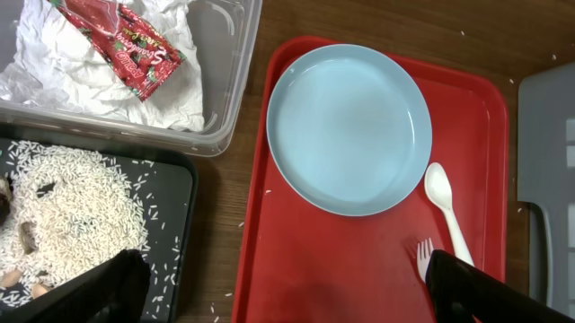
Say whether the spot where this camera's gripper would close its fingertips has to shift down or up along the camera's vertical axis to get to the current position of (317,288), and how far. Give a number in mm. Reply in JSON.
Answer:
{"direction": "down", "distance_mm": 97}

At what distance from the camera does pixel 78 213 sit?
0.869 ft

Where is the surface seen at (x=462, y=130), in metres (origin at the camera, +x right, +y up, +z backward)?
(0.214, 0.039, -0.357)

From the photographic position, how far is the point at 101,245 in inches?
10.43

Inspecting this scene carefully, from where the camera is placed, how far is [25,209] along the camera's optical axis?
0.257 metres

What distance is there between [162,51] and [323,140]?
0.179 meters

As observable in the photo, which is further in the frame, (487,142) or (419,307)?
(487,142)

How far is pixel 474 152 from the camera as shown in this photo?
1.170 ft

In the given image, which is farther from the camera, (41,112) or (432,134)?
(432,134)

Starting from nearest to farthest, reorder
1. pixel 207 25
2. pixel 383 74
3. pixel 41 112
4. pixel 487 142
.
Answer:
1. pixel 41 112
2. pixel 207 25
3. pixel 383 74
4. pixel 487 142

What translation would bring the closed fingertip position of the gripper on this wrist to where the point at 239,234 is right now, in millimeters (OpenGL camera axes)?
(-48, -39, -200)

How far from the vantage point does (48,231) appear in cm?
25.8

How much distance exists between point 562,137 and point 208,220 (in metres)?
0.400

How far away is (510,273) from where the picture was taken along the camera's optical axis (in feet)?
1.143

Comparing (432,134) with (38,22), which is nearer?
(38,22)

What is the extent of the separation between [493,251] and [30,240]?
0.477 metres

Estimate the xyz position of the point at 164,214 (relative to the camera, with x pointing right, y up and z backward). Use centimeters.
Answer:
(-11.9, -5.1, -28.1)

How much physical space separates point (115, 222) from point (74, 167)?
0.210 ft

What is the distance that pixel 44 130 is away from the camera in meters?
0.259

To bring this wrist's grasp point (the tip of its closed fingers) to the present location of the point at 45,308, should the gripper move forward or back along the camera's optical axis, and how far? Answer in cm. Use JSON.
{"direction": "back", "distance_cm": 3.6}

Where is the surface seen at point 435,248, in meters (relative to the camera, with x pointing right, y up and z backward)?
(0.168, -0.098, -0.331)

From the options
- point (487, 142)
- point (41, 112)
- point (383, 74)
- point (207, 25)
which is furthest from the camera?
point (487, 142)

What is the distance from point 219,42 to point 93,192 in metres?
0.194

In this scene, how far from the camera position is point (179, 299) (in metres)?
0.276

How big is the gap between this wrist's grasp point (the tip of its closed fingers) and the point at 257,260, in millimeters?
210

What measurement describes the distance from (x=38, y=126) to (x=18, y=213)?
79 millimetres

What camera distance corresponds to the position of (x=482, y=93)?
0.363m
